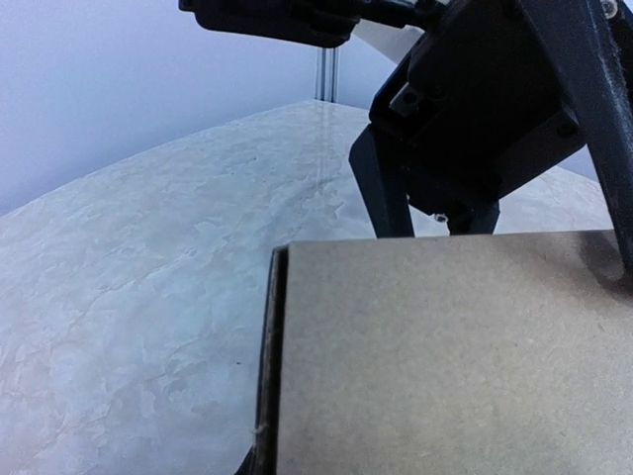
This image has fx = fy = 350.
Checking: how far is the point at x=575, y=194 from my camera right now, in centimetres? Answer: Estimated at 33.3 centimetres.
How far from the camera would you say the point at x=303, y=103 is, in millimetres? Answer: Looks like 579 millimetres.
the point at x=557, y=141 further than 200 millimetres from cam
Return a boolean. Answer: False
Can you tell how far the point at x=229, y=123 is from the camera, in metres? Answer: About 0.469 metres from the camera.
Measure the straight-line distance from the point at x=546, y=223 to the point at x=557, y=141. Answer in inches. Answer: Around 8.2 inches.
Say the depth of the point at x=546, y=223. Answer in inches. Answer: 10.7 inches.
